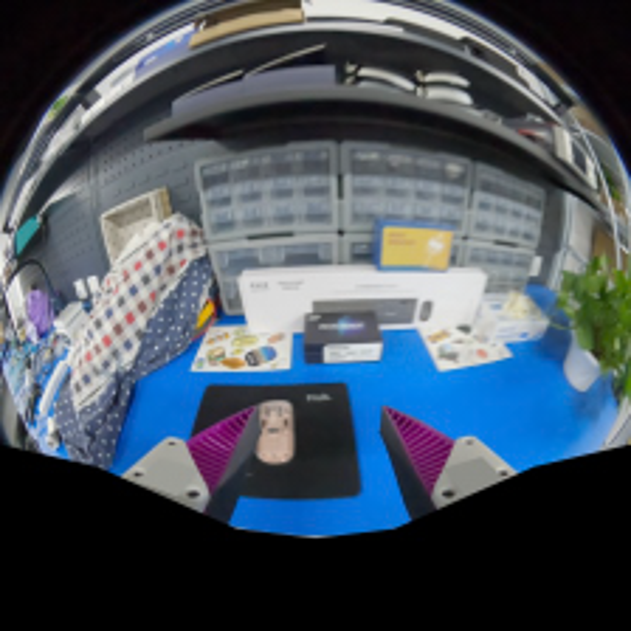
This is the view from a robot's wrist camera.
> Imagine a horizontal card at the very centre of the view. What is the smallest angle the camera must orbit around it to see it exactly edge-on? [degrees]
approx. 35°
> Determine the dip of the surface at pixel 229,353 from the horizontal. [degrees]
approx. 3°
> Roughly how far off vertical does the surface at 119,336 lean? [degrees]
approx. 7°
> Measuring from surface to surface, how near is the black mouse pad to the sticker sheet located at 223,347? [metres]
approx. 0.043 meters
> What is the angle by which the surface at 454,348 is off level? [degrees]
approx. 1°
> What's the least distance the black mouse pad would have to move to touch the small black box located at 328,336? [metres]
approx. 0.050 meters
